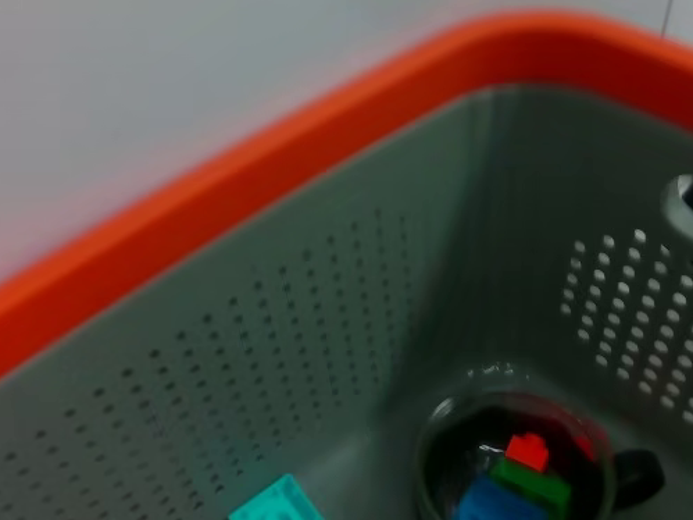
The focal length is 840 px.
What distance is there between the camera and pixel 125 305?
0.804 feet

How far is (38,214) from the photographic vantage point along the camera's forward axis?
0.224 meters

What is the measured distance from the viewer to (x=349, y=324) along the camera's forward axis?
1.086 ft

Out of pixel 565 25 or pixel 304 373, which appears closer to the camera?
pixel 565 25

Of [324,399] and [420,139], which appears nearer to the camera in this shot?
[420,139]

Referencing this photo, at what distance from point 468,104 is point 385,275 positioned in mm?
74

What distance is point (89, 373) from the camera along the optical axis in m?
0.251

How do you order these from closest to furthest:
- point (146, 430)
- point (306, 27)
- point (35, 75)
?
point (35, 75) < point (306, 27) < point (146, 430)

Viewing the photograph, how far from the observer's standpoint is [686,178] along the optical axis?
0.917 ft

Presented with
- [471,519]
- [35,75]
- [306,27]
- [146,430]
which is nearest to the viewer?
[35,75]

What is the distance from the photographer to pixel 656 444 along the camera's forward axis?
0.375 metres

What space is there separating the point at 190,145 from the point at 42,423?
9.3 cm

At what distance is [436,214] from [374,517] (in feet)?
0.451

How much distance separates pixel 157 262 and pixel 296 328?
0.079 metres

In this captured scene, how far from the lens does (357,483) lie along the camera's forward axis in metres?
0.379

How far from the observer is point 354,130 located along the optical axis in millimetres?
266

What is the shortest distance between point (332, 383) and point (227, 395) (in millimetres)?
58

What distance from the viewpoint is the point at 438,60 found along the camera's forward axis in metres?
0.272

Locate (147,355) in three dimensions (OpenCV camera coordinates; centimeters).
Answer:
(-6.2, 3.0, 26.4)

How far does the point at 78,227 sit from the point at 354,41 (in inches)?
3.93

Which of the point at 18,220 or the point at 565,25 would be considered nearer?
the point at 18,220

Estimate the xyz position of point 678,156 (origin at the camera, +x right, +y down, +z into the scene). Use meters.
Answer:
(0.106, -0.033, 0.276)

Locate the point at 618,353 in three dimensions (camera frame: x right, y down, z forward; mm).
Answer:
(113, 39, 358)
